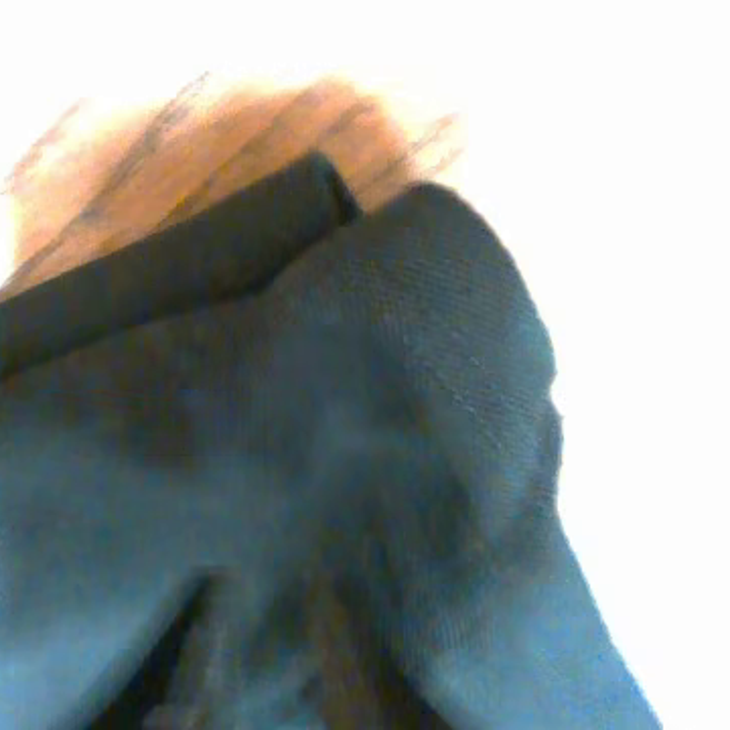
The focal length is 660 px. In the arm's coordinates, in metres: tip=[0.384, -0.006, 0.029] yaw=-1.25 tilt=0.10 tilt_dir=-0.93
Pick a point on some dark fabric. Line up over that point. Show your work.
Dark fabric: at (244, 414)
Spot straight below the gripper: (252, 490)
Gap right in the picture ≈ -0.001 m
Gap up in the picture ≈ 0.015 m
Picture right, in the arm's axes = (cos(yaw), sin(yaw)) = (cos(-1.25), sin(-1.25)) = (0.315, -0.949)
Picture up, in the arm's axes = (-sin(yaw), cos(yaw)) = (0.949, 0.315)
Move = gap right · picture right + gap up · picture up = -0.001 · (0.315, -0.949) + 0.015 · (0.949, 0.315) = (0.014, 0.006) m
Target = tip + move = (0.384, -0.006) + (0.014, 0.006) = (0.398, 0.000) m
Distance to move = √(0.014² + 0.006²) = 0.015 m
Lined up already (within 0.02 m)? 0.015 < 0.02, so yes
